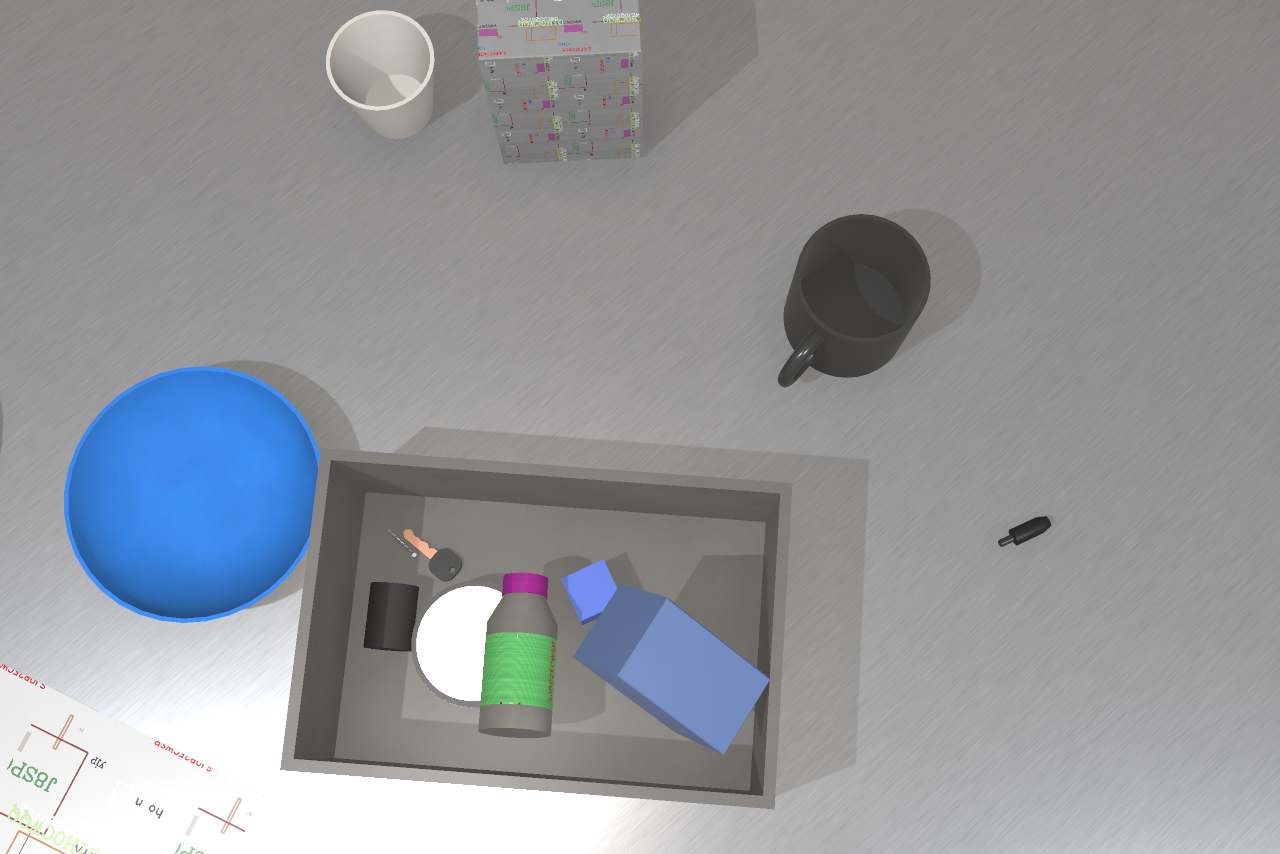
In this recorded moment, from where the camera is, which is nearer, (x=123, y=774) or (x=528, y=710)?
(x=528, y=710)

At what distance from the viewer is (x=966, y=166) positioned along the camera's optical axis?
3.579 feet

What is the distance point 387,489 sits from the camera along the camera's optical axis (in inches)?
40.06

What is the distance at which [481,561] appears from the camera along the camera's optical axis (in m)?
1.02

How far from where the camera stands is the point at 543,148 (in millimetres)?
1068

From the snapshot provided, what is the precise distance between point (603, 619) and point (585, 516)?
0.484 ft

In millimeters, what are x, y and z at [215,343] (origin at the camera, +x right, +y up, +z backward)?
(-311, 61, -1064)

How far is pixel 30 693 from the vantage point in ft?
3.31

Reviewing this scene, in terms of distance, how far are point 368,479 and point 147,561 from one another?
0.17 m

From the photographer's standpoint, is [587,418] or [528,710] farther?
[587,418]

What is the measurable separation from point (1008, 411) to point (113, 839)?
69.2 cm

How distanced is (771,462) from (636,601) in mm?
206

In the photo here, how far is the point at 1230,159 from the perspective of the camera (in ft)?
3.58

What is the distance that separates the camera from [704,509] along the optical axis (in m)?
1.00

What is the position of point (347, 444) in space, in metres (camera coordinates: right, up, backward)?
(-0.211, -0.013, -1.047)

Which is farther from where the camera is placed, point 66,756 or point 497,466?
point 66,756

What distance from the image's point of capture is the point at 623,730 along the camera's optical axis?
99.9 cm
